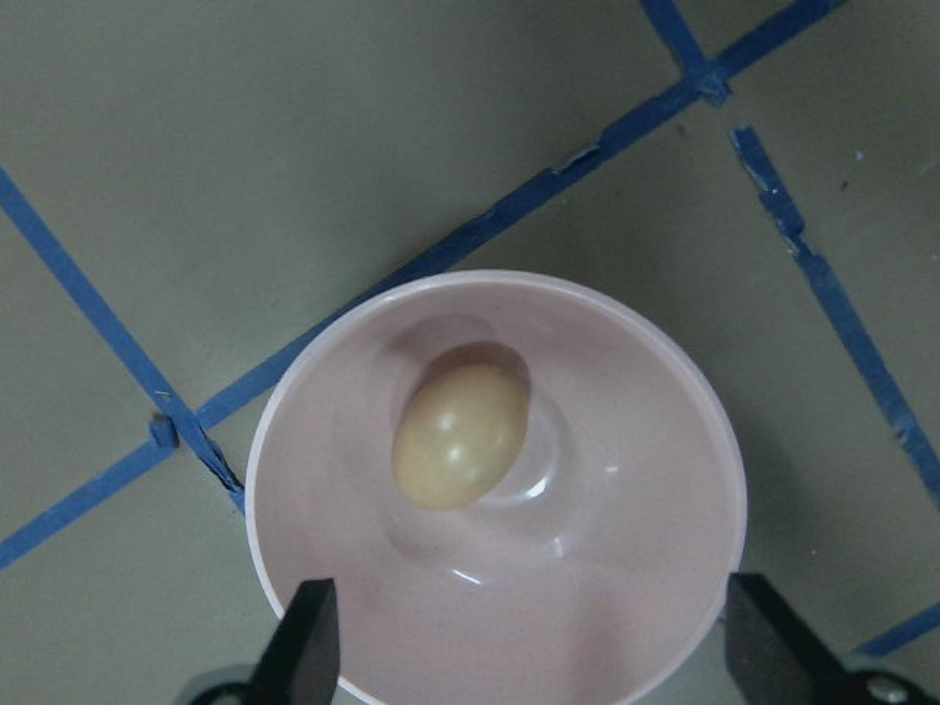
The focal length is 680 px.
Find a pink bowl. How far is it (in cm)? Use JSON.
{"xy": [646, 586], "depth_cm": 23.2}
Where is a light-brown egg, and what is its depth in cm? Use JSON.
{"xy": [460, 436], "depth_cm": 23.2}
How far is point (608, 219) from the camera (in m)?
0.252
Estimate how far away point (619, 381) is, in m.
0.237
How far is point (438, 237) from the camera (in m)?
0.255
